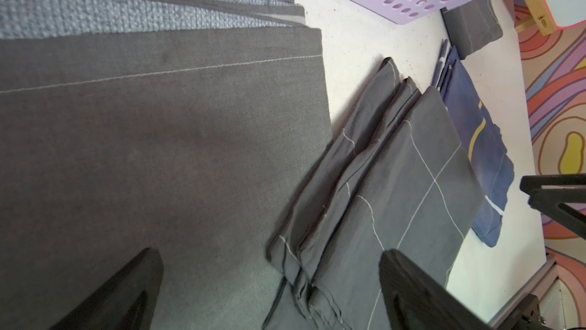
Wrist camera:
* **gripper-frame offset to the plain grey folded cloth at (117,143):** 7.6 centimeters left, then 3.0 centimeters up, then 3.9 centimeters forward
